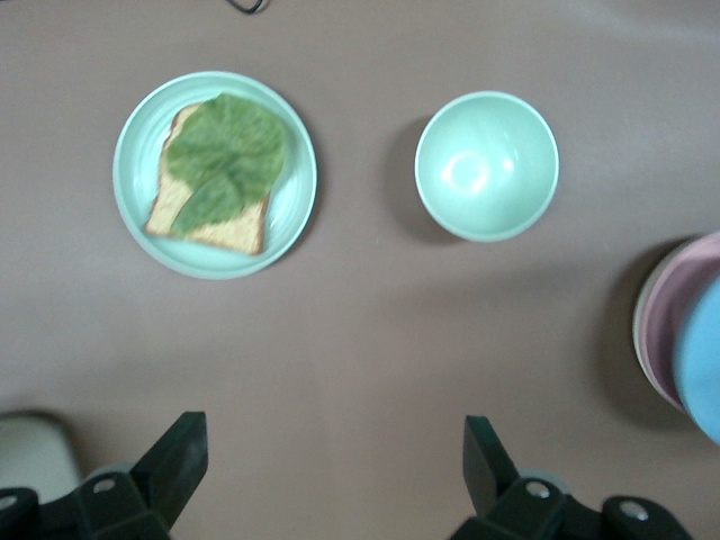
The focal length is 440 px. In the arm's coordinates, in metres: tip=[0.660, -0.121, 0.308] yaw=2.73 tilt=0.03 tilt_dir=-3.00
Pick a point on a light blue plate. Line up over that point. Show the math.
Light blue plate: pixel (146, 129)
Spot straight below the gripper: (348, 311)
Offset right in the image ≈ -0.197 m
Offset up in the image ≈ 0.192 m
Image right, in the arm's axes = (cos(yaw), sin(yaw)) = (cos(2.73), sin(2.73)) = (-0.916, 0.400)
Image up, in the arm's axes = (-sin(yaw), cos(yaw)) = (-0.400, -0.916)
Move = offset right × image right + offset up × image up = -0.197 × (-0.916, 0.400) + 0.192 × (-0.400, -0.916) = (0.104, -0.255) m
Target = tip + move = (0.660, -0.121) + (0.104, -0.255) = (0.764, -0.376) m
Distance to move = √(0.104² + (-0.255)²) = 0.275 m
Lined up already (within 0.02 m)? 0.275 ≥ 0.02, so no
